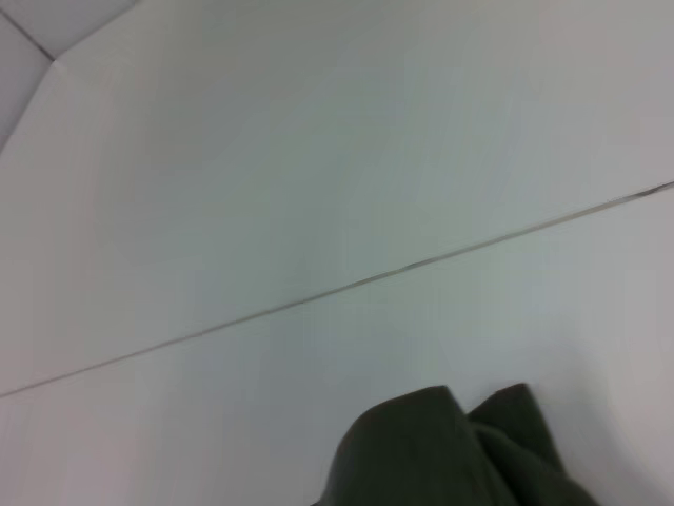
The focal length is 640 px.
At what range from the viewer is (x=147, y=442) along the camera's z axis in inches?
14.67

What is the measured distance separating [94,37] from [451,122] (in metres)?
0.774

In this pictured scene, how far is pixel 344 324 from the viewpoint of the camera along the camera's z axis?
339mm

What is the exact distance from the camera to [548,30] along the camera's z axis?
38.9 centimetres

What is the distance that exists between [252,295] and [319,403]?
10.4 centimetres

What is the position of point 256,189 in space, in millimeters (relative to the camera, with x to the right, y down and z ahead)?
(-64, -49, 469)

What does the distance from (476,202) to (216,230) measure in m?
0.208

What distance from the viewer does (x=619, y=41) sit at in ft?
1.149

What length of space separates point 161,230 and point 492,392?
33.0 cm

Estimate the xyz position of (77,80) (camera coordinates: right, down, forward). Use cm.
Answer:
(-37.0, -24.3, 89.5)

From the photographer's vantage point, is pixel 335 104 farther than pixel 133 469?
Yes

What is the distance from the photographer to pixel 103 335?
470mm

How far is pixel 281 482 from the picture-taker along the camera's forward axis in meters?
0.302

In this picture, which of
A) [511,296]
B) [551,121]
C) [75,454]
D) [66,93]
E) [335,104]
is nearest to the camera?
[511,296]

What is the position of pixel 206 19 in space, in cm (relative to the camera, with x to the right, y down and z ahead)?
(-15.9, -27.4, 74.8)

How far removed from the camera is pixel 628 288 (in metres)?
0.264

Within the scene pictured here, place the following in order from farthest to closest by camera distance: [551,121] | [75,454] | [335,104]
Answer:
[335,104], [75,454], [551,121]

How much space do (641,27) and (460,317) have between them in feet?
0.626

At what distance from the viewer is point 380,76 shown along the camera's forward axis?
0.464 metres

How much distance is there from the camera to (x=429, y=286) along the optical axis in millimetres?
323

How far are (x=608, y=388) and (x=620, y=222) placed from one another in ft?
0.259

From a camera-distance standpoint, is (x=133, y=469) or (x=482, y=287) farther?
(x=133, y=469)

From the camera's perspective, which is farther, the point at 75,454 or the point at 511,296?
the point at 75,454
